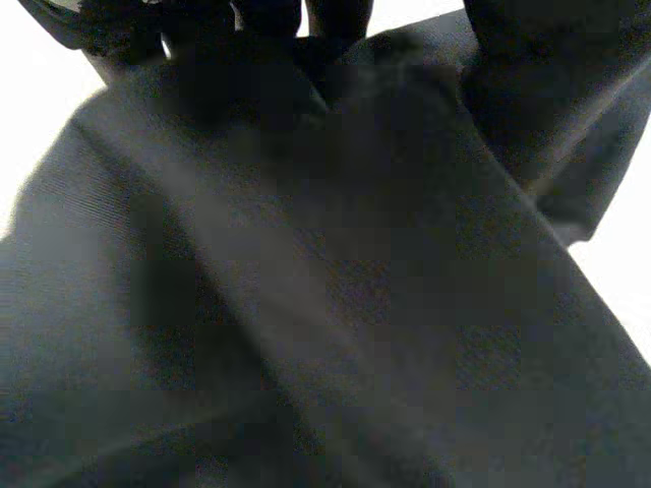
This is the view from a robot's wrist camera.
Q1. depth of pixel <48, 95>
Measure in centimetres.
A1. About 55.3 centimetres from the camera.

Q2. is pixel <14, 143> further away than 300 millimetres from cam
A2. Yes

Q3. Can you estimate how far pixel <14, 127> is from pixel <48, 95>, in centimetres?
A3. roughly 6.3 centimetres

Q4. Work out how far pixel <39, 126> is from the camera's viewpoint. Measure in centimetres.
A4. That's 55.3 centimetres.

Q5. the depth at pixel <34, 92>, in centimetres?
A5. Estimated at 54.5 centimetres.

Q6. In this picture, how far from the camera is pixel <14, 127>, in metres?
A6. It's about 0.542 metres away.

